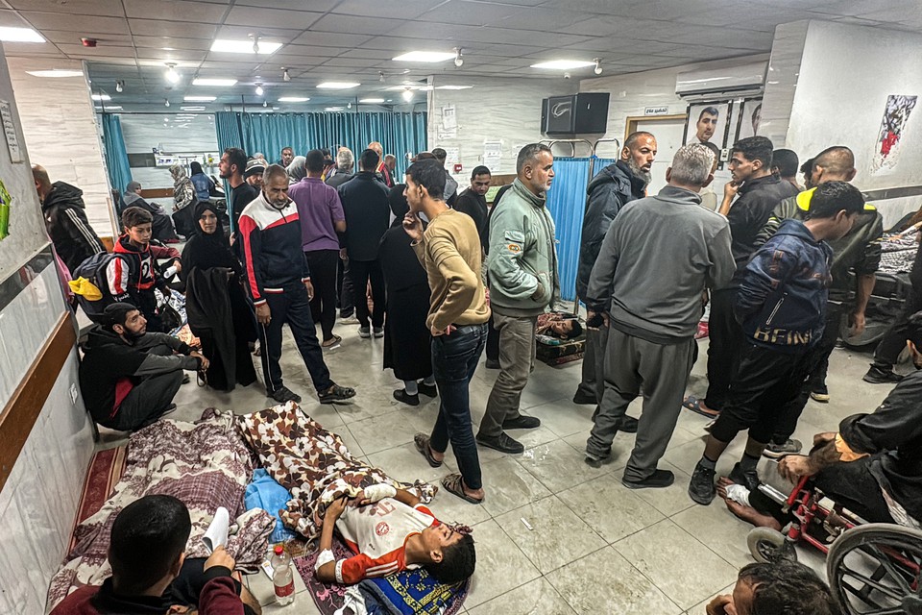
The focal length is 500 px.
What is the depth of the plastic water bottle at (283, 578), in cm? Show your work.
Endpoints: (278, 543), (286, 605)
Real size ~ 23.6 cm
Apparent size = sqrt((286 - 278)**2 + (605 - 543)**2) = 63 px
Distance = focal length * real size / apparent size = 500 * 23.6 / 63 = 187.3 cm
